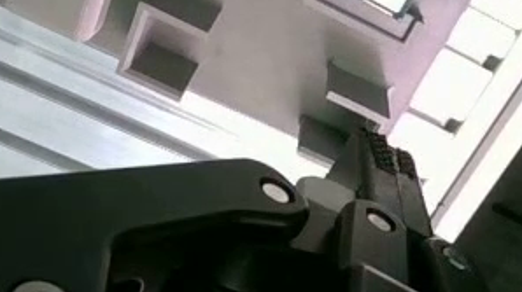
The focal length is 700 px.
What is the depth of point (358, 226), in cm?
11.9
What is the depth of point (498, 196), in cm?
137.9
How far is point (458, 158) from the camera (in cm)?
39.4
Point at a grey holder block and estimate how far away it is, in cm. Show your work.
Position in the image: (352, 93)
Edges: (328, 81), (389, 109)
Span in the image = √((389 − 328)² + (109 − 81)²) = 67 px
Physical span ≈ 3.3 cm
Distance = focal length × physical span / span in the image = 700 × 3.3 / 67 = 34.5 cm
